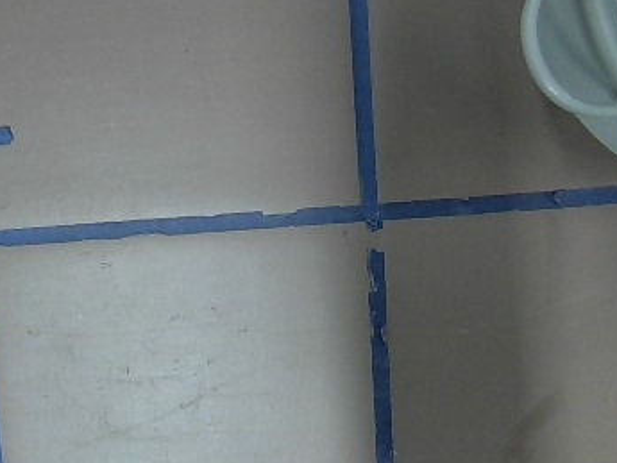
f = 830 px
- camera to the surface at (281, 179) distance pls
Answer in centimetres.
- Roughly 47.3 cm from the viewpoint.
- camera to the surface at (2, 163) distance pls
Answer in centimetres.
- Roughly 46.9 cm from the viewpoint.
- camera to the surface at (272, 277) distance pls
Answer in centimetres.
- Roughly 48.1 cm from the viewpoint.
